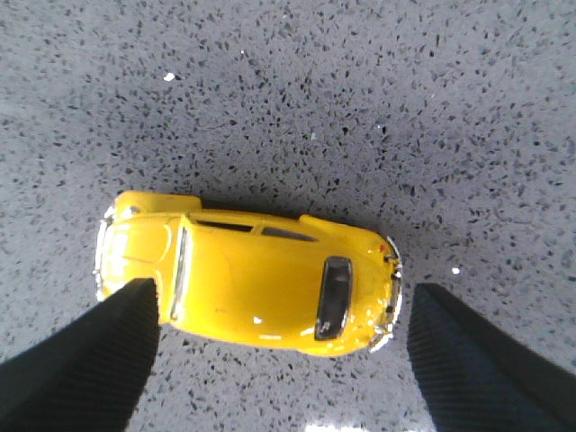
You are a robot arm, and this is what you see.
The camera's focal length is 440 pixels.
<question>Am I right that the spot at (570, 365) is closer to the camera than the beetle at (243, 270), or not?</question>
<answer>no</answer>
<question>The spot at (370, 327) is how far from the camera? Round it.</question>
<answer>about 14 cm</answer>
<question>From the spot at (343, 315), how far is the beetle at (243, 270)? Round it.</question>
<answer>about 3 cm</answer>
